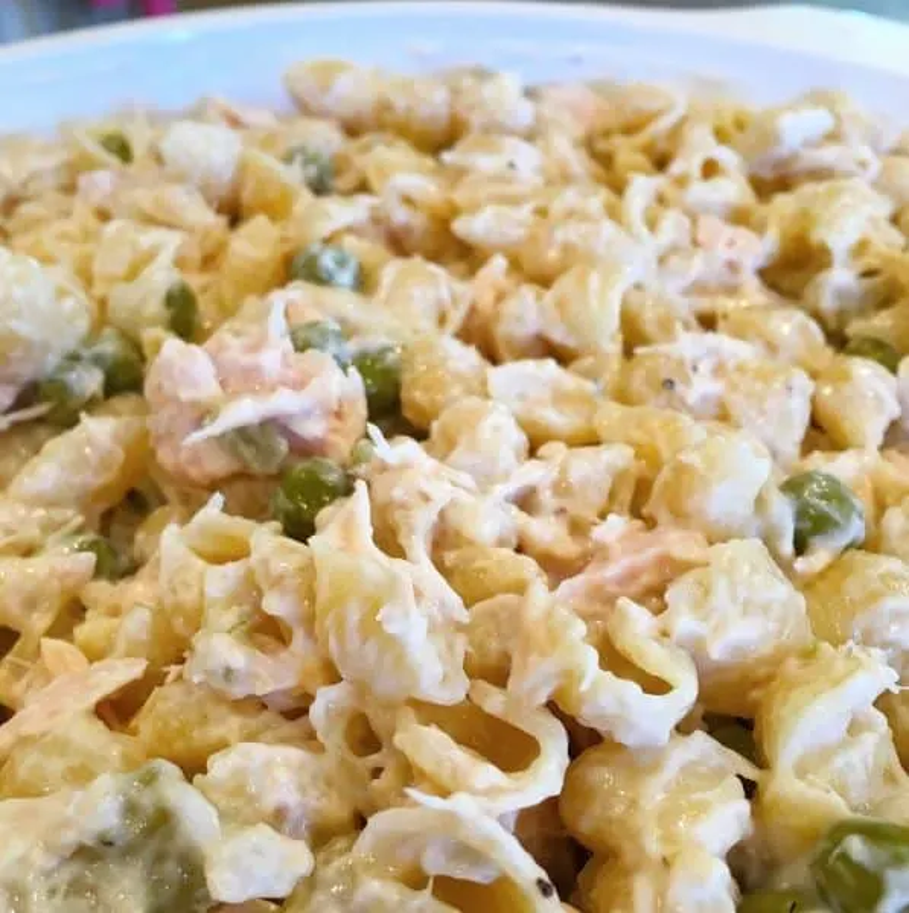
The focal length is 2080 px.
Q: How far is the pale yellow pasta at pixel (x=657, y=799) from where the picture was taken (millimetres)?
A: Its depth is about 176 mm.
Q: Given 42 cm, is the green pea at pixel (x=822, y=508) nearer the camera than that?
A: yes
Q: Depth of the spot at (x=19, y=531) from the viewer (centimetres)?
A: It's roughly 21.1 cm from the lens.
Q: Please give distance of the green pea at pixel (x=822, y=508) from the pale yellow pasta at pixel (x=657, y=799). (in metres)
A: It's about 0.042 m.
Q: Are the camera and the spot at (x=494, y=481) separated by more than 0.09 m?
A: yes
